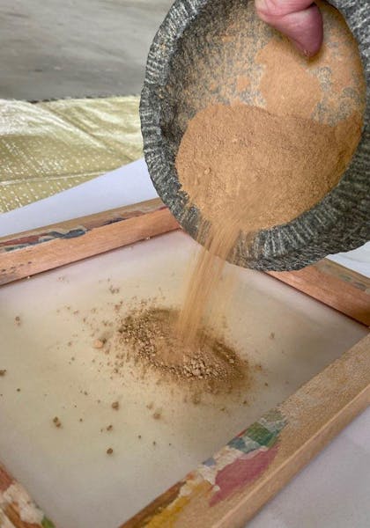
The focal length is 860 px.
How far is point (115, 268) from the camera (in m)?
0.639
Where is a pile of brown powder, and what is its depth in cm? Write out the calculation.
Position in the image: (174, 355)
Opposite edges: (118, 330), (247, 377)
Apparent size = sqrt((247 - 118)^2 + (377 - 330)^2) = 137 px
Actual size ≈ 9.0 cm
Depth = focal length * actual size / apparent size = 860 * 9.0 / 137 = 56.5 cm
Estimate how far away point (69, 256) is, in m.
0.630
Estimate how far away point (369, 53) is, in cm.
46.8
